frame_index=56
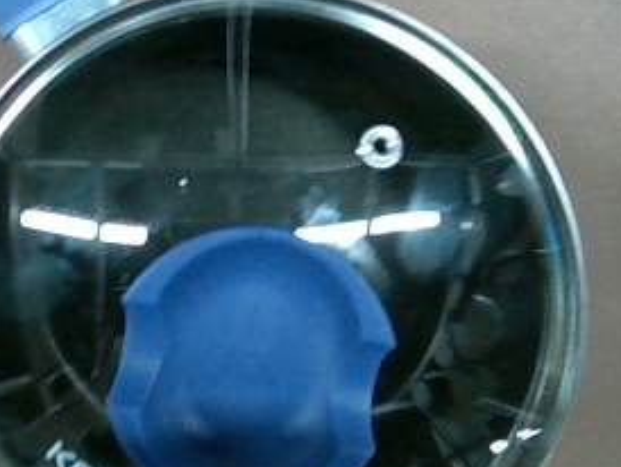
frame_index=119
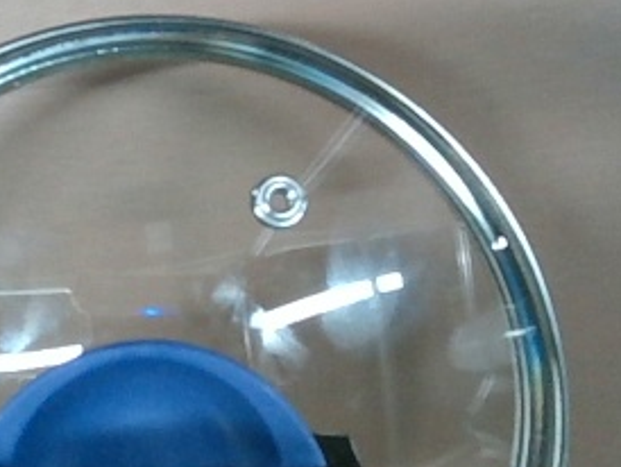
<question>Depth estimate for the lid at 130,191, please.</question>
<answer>That's 212 mm.</answer>
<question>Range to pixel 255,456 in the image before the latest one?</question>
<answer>Somewhere near 188 mm.</answer>
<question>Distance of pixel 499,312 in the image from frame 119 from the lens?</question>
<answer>Looks like 226 mm.</answer>
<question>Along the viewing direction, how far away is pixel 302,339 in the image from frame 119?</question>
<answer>Around 223 mm.</answer>
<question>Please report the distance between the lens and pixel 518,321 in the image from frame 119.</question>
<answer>About 196 mm.</answer>
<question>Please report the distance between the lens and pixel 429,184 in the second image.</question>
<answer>It's roughly 219 mm from the lens.</answer>
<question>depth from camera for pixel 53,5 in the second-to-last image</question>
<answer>It's about 222 mm away.</answer>
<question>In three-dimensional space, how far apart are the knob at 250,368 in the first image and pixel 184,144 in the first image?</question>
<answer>About 64 mm apart.</answer>
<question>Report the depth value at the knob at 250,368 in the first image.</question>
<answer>The camera is 188 mm from the knob at 250,368 in the first image.</answer>
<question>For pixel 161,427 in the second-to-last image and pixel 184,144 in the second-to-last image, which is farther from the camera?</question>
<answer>My answer is pixel 184,144 in the second-to-last image.</answer>
